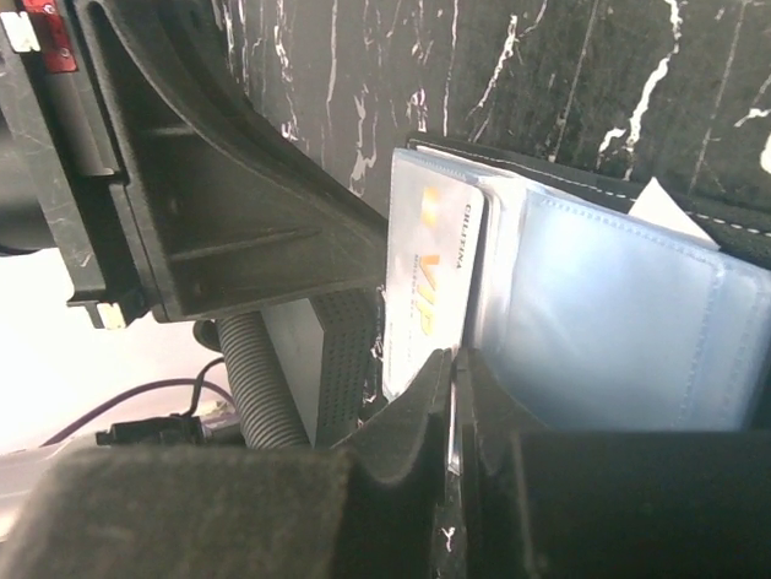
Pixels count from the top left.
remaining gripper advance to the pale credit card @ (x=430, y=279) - 0.9 in.
